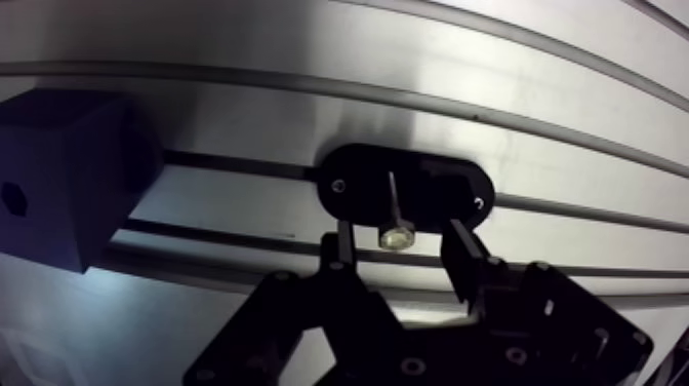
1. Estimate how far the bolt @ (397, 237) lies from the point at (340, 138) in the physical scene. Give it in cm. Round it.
About 6 cm.
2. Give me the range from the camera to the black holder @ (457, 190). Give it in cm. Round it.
About 21 cm.
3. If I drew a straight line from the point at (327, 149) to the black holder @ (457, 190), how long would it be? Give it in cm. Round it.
About 8 cm.
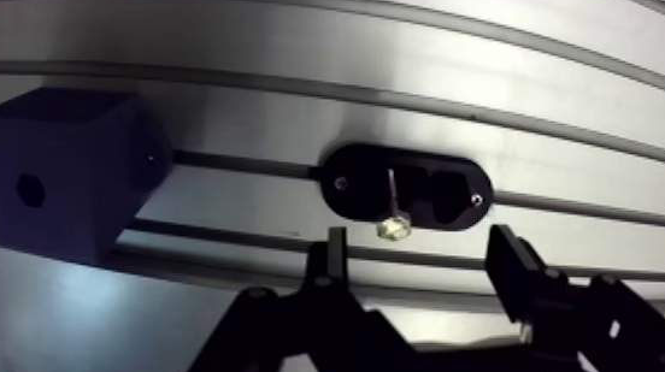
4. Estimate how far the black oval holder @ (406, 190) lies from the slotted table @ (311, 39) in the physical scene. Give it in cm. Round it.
About 10 cm.
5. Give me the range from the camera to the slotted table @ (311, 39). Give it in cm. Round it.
About 24 cm.
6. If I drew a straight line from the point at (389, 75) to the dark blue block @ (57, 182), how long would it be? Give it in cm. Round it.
About 18 cm.
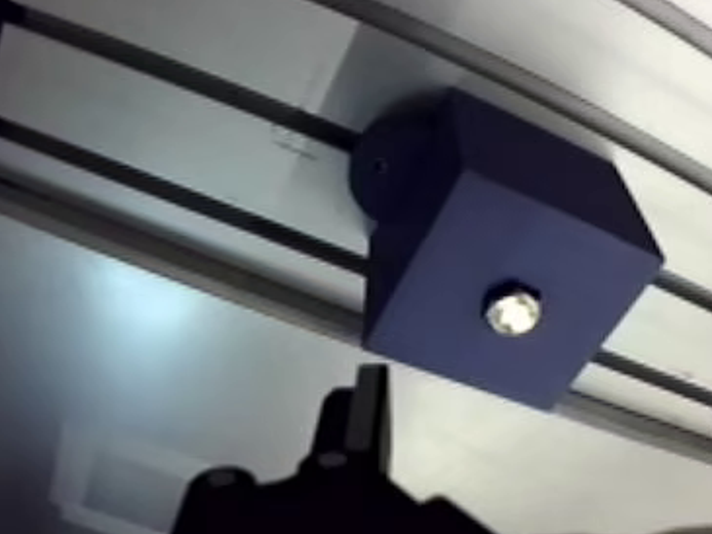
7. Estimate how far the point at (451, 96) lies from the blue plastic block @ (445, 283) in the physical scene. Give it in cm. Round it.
About 7 cm.
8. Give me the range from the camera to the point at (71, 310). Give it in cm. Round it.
About 32 cm.
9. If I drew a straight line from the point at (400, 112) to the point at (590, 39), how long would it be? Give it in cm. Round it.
About 8 cm.
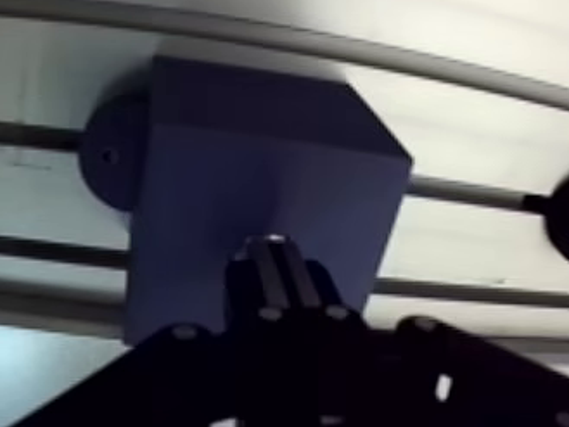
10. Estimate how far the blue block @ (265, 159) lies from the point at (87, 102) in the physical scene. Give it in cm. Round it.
About 9 cm.
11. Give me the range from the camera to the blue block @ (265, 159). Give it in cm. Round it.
About 18 cm.
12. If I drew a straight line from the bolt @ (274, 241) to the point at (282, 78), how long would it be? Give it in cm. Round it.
About 8 cm.
